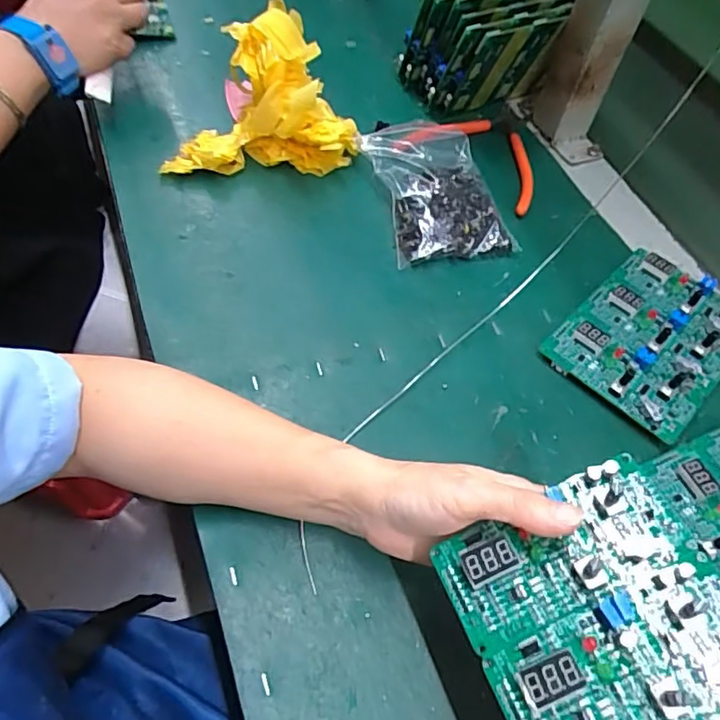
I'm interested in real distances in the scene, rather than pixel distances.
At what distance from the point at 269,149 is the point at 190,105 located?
11.2 centimetres

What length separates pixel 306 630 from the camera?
309 millimetres

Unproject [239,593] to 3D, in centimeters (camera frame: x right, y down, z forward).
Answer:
(-6.7, 13.0, 31.5)

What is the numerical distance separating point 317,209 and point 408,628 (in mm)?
336

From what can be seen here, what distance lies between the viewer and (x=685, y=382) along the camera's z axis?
39.5cm

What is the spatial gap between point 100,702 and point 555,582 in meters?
0.319

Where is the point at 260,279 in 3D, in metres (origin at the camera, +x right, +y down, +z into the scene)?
(-0.076, -0.062, 0.434)

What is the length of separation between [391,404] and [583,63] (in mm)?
341

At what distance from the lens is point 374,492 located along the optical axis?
27.8 centimetres

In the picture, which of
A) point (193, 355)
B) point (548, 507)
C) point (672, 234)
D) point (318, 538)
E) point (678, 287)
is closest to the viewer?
point (548, 507)

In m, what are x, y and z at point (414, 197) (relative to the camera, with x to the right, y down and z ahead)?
(0.045, -0.133, 0.463)

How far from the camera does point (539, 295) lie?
443mm

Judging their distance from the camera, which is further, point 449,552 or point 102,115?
point 102,115

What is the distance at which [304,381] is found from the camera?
1.276ft

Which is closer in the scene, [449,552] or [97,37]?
[449,552]

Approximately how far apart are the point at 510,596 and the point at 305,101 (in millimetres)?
381

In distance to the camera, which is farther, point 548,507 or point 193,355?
point 193,355

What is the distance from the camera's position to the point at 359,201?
0.491m

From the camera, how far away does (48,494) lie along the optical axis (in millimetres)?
940

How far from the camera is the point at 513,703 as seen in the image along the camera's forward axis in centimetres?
23.0

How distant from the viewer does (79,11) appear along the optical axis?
0.461m

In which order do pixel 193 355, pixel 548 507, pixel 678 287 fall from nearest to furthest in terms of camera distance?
1. pixel 548 507
2. pixel 193 355
3. pixel 678 287

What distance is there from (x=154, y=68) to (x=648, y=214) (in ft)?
1.608
